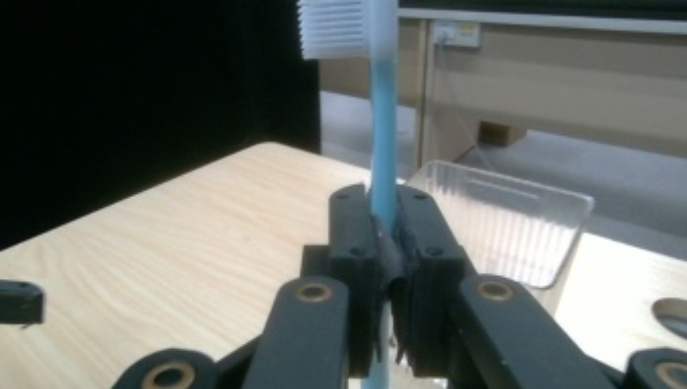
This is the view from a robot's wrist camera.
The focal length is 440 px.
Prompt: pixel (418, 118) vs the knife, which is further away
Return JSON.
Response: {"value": null}

Prompt: Find the handle and give the pixel. Return JSON.
Response: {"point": [384, 148]}

Prompt: Find the distance between pixel (104, 179) and the camera. I need it in feet. Return JSON.
Response: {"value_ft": 4}

